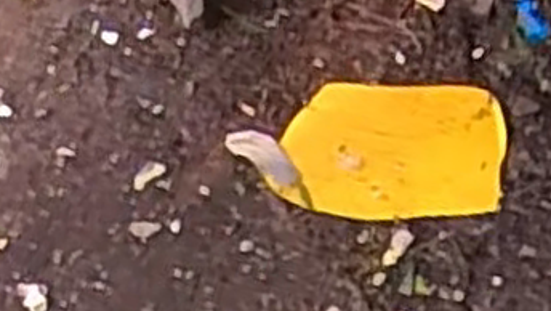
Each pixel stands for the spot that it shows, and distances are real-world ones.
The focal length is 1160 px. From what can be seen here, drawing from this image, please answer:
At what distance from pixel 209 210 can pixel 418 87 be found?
0.777 ft

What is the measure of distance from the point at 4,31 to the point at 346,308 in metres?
0.455

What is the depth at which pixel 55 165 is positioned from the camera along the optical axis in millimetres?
1102

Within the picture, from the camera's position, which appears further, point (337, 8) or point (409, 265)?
point (337, 8)

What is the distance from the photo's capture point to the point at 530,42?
3.855 feet

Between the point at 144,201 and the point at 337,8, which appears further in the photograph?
the point at 337,8

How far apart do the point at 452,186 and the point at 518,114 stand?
0.343 ft

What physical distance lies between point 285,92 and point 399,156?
0.132 meters

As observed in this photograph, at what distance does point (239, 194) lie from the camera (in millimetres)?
1084

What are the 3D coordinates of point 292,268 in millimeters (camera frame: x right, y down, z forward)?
(15, 102, 1049)

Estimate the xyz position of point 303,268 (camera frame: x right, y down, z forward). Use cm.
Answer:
(2.5, 10.2, 104.9)

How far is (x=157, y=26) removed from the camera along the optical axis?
1179mm

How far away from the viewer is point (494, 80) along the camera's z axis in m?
1.153

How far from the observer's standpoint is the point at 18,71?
1.153 metres

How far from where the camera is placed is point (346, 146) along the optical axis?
1099mm

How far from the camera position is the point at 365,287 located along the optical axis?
3.420 feet

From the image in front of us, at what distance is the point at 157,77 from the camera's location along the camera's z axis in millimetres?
1146

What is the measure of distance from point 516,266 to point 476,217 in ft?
0.189

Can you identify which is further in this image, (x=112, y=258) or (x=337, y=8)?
(x=337, y=8)

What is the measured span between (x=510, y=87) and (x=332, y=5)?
0.649 feet

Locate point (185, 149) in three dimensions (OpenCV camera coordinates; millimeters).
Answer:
(-86, -5, 1106)
